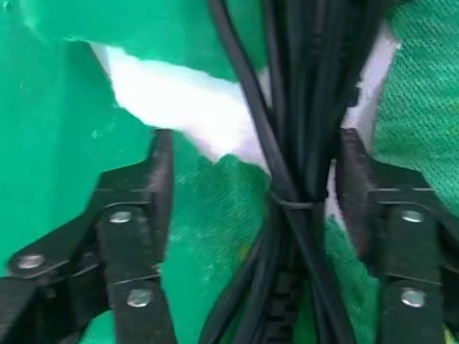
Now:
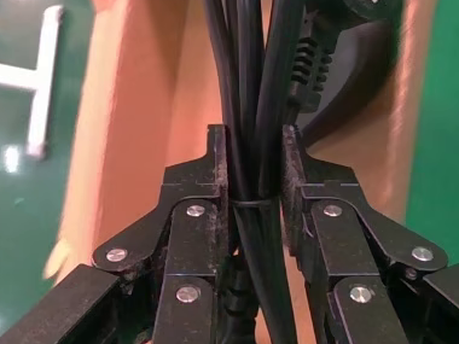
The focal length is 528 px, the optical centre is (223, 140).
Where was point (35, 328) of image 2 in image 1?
on the gripper
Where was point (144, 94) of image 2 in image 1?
out of view
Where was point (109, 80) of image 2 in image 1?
out of view
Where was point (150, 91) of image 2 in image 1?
out of view
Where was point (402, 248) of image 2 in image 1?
on the gripper
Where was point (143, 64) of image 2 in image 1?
out of view
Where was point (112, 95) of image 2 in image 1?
out of view
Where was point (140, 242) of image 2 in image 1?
on the gripper
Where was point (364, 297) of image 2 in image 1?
on the gripper
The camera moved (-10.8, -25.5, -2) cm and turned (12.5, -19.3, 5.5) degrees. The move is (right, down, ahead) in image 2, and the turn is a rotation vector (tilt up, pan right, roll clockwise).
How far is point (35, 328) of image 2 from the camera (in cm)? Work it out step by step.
Match in image 1: it moves with the camera, so can't triangulate
Depth by eye ≈ 9.0 cm
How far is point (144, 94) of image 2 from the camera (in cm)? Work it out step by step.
Match in image 1: out of view, so can't triangulate
Depth by eye ≈ 35.5 cm
